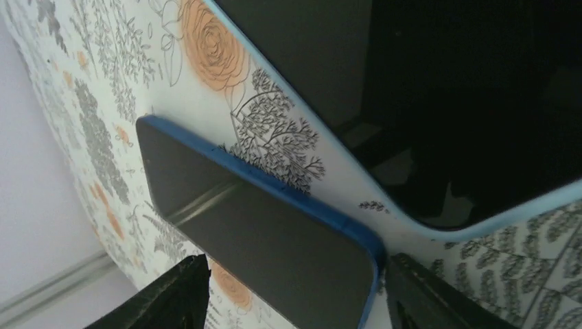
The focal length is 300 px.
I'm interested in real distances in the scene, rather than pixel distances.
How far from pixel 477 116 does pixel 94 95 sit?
0.846 ft

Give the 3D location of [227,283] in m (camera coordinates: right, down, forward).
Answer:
(-0.042, 0.078, 0.194)

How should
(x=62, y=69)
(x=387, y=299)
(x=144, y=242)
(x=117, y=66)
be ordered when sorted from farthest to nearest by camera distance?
1. (x=144, y=242)
2. (x=62, y=69)
3. (x=117, y=66)
4. (x=387, y=299)

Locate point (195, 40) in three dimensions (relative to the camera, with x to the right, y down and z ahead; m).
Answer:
(-0.039, -0.050, 0.120)

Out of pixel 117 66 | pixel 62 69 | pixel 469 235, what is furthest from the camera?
pixel 62 69

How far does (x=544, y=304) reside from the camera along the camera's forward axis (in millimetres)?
70

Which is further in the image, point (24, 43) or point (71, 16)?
point (24, 43)

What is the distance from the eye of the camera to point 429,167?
0.065 m

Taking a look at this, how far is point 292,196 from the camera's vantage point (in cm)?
10.8

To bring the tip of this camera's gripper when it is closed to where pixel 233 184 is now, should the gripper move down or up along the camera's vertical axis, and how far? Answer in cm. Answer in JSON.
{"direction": "up", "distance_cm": 2.6}

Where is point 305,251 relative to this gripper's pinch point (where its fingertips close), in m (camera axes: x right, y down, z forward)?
(0.003, -0.002, 0.016)

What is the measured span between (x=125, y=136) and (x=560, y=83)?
237 mm

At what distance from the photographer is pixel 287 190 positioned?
111 millimetres

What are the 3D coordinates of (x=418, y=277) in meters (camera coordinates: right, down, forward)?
(0.031, 0.028, 0.073)

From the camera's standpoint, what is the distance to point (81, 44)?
205 mm

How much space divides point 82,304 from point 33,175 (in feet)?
0.695

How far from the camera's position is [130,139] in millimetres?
213

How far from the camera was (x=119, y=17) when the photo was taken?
0.155 metres

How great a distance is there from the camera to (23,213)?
0.418m

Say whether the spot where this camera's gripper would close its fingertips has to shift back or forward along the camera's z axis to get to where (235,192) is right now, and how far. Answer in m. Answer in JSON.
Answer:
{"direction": "forward", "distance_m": 0.030}

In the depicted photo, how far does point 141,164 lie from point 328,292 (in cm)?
17.1

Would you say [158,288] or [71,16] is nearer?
[158,288]

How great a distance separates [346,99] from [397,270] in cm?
5.2

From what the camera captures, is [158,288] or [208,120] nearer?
[158,288]

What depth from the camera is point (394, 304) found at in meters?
0.089

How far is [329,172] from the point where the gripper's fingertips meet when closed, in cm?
3.4

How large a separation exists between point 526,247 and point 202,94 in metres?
0.123
